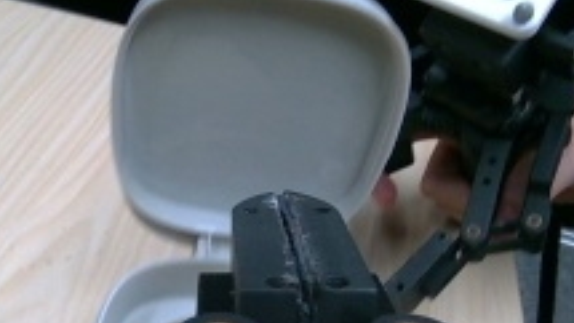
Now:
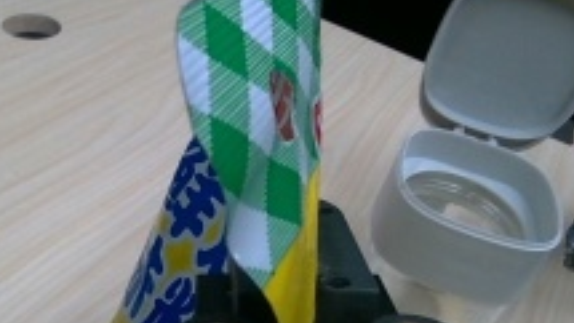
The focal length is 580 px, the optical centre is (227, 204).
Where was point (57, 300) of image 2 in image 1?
out of view
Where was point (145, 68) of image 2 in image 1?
out of view
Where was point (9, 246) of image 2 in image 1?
out of view
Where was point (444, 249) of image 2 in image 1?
out of view
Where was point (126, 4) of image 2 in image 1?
out of view
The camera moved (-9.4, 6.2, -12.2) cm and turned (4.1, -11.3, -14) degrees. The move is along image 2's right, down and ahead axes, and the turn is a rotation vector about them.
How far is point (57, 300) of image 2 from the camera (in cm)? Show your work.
In image 1: out of view, so can't triangulate
Estimated depth ≈ 29.7 cm
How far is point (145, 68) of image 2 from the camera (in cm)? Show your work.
In image 1: out of view, so can't triangulate
Estimated depth ≈ 48.4 cm
